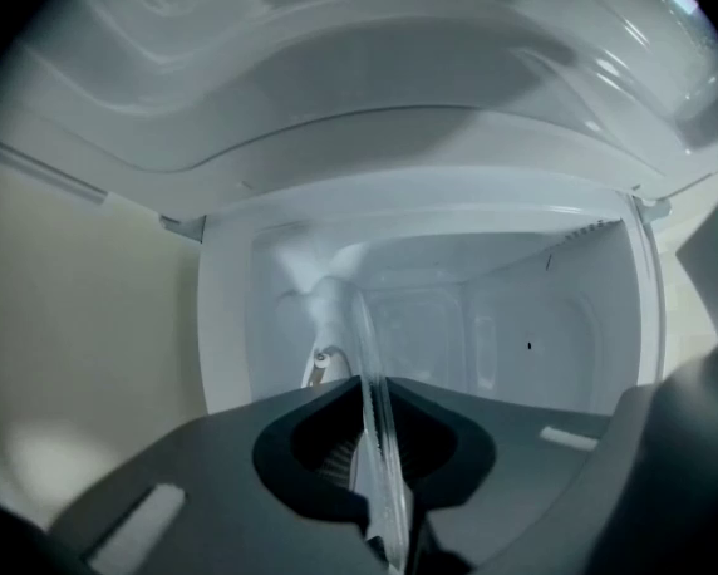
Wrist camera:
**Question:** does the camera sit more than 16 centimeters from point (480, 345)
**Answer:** yes

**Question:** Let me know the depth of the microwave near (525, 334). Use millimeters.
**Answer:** 151 millimeters

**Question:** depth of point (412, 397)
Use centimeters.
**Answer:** 7.3 centimeters

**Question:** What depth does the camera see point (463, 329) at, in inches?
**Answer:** 10.3 inches

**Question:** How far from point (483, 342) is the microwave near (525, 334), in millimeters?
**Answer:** 75 millimeters

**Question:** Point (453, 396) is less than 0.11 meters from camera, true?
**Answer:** yes

